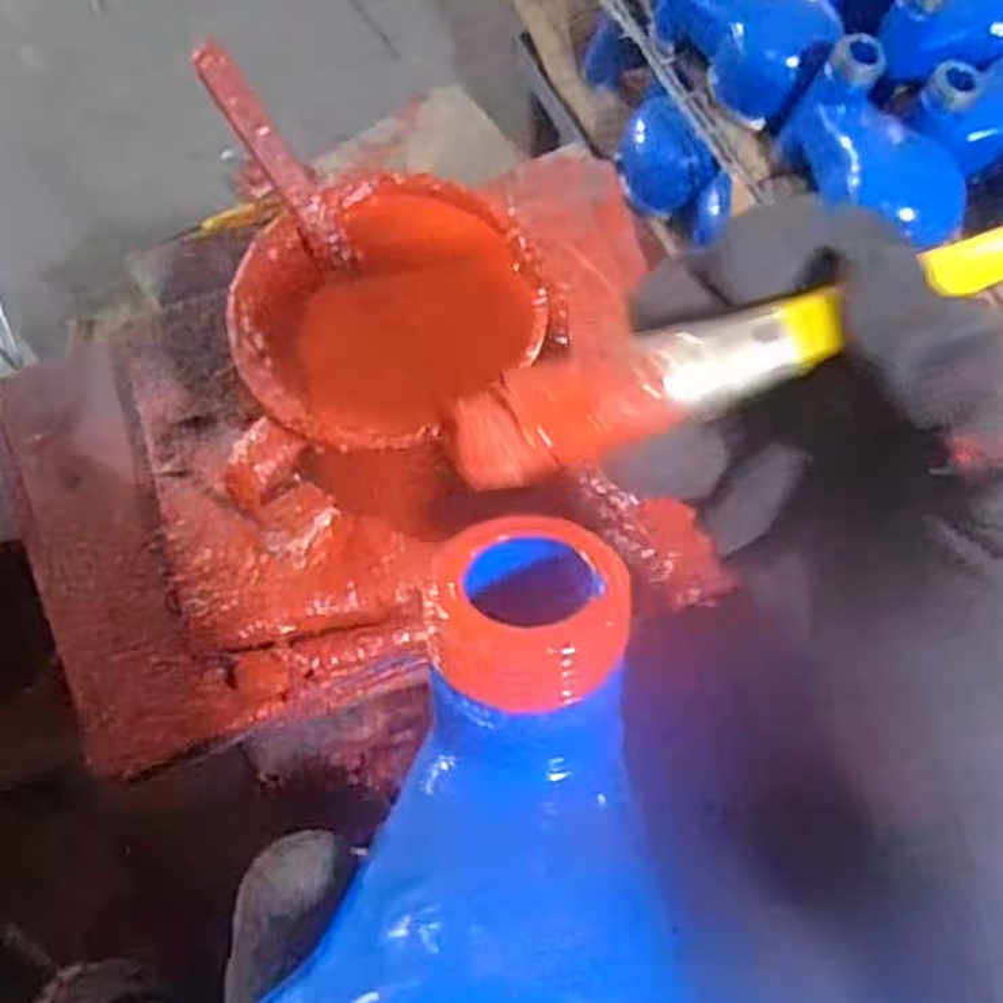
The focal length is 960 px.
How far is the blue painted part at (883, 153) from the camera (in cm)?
61.4
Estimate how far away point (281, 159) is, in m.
0.412
